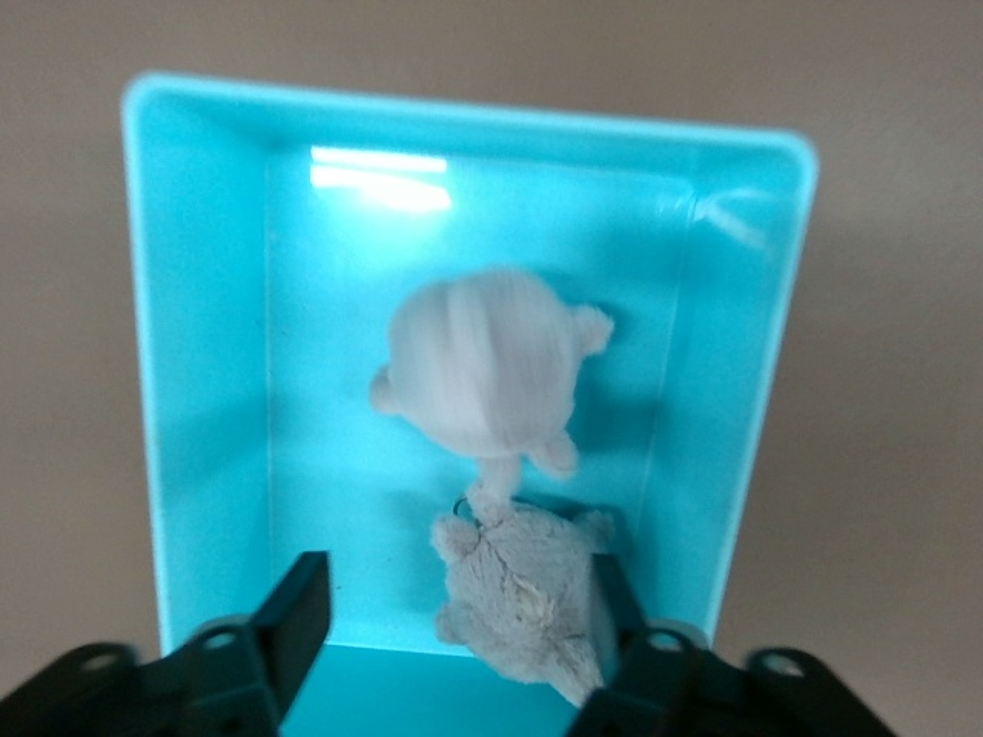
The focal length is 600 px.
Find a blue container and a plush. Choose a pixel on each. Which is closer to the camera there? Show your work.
Blue container: pixel (292, 211), depth ≈ 30.8 cm
Plush: pixel (489, 349), depth ≈ 23.7 cm
Depths: 23.7 < 30.8
Closer to the camera: plush
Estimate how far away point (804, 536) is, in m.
0.357
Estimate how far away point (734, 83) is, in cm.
29.0
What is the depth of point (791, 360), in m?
0.328
